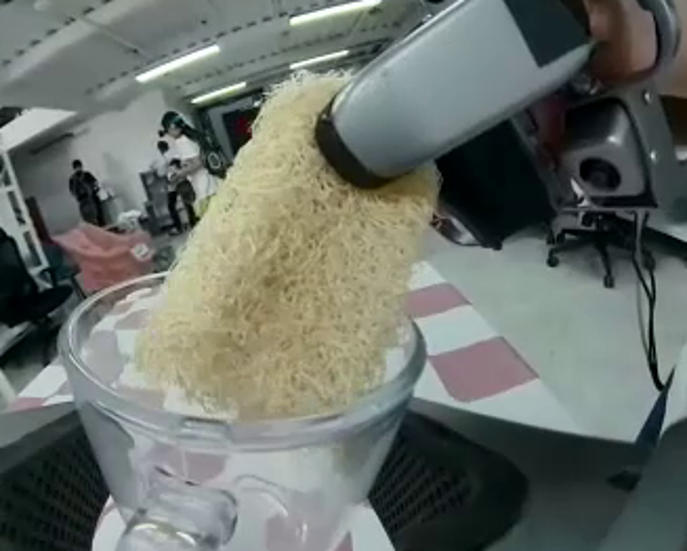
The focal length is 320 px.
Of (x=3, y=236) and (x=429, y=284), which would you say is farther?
(x=3, y=236)

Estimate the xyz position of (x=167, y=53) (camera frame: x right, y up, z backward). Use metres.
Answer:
(-2.382, 3.303, -3.487)

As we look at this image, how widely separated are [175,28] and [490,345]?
4582 mm

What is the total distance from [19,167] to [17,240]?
309.0cm

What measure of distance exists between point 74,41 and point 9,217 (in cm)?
197.8

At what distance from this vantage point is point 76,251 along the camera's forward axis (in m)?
1.889

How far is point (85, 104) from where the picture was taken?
3.312 m

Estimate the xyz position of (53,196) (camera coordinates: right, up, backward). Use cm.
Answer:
(-483.3, 131.3, -378.6)

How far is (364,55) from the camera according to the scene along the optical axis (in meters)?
5.127

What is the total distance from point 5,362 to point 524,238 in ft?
14.021

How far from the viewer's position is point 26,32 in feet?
4.762

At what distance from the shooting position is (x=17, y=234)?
2.044 metres

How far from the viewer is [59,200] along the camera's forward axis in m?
3.839

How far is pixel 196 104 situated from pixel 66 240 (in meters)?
3.640

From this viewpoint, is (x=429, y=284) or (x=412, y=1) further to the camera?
(x=412, y=1)

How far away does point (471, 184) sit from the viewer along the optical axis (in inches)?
4.63

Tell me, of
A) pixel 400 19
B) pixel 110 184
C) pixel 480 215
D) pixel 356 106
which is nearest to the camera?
pixel 356 106

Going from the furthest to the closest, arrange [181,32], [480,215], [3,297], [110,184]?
[110,184]
[181,32]
[3,297]
[480,215]

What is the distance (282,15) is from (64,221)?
4.971m

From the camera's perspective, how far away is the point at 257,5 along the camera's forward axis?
3.127m

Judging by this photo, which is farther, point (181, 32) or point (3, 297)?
point (181, 32)

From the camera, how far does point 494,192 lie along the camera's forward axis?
125 mm

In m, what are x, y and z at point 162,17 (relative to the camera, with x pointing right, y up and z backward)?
(-1.845, 2.974, -2.520)
